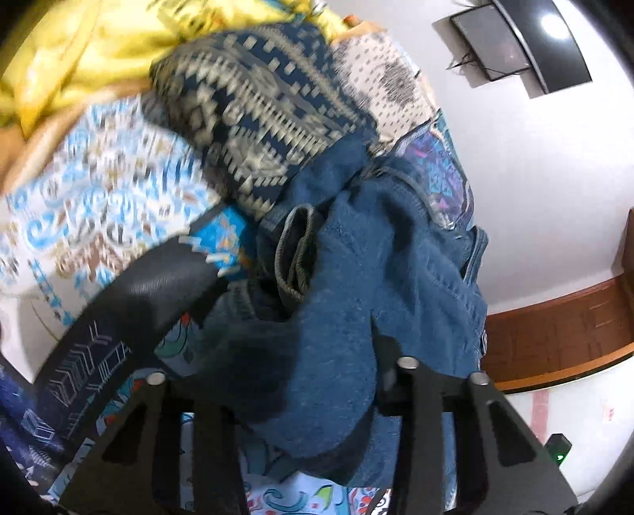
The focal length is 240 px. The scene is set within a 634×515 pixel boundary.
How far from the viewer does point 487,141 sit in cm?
103.4

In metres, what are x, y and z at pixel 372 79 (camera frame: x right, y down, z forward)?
(0.096, -0.310, 0.339)

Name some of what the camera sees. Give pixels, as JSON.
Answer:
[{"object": "denim jacket", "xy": [356, 301]}]

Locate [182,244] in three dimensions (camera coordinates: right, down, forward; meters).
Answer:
(-0.077, -0.006, 0.124)

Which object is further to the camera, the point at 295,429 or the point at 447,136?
the point at 447,136

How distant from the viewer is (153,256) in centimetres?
10.9

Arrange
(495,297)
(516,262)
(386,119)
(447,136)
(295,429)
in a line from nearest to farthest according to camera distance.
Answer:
(295,429) < (386,119) < (447,136) < (516,262) < (495,297)

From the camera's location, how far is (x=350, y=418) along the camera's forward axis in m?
0.075

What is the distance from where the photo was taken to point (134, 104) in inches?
3.91

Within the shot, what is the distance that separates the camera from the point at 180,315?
0.112 metres

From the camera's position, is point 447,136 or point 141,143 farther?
point 447,136

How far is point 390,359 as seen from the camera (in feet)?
0.279

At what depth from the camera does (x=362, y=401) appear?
0.077 meters

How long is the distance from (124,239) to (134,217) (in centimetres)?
1.5

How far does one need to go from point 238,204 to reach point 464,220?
542mm

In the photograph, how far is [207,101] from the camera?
0.111 metres

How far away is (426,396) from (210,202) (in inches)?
5.89

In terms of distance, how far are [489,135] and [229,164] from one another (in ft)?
4.881
